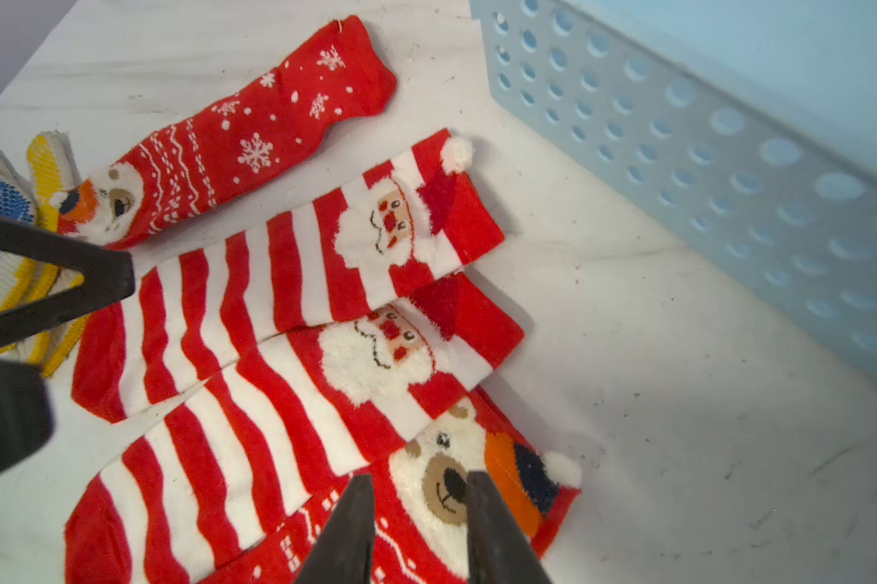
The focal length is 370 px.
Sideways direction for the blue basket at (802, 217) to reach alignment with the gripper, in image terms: left.
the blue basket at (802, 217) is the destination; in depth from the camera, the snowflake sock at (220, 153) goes closer
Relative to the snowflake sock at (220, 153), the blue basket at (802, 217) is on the right in the image.
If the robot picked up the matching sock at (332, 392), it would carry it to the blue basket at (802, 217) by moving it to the right in the frame.
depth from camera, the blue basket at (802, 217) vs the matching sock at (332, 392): closer
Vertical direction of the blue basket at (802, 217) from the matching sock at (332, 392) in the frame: up
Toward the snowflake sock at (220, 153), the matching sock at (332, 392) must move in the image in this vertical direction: up.
